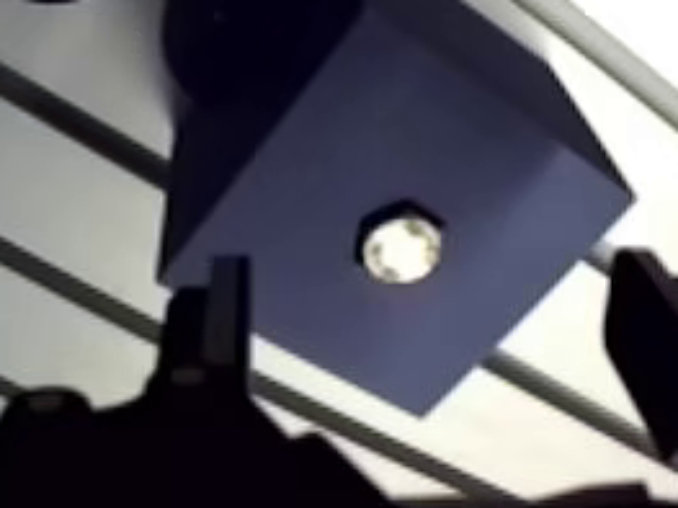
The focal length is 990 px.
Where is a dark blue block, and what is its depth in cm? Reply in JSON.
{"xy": [372, 107], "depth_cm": 18.9}
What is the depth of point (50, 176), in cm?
27.7
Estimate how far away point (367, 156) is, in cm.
19.5
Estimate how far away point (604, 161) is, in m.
0.207
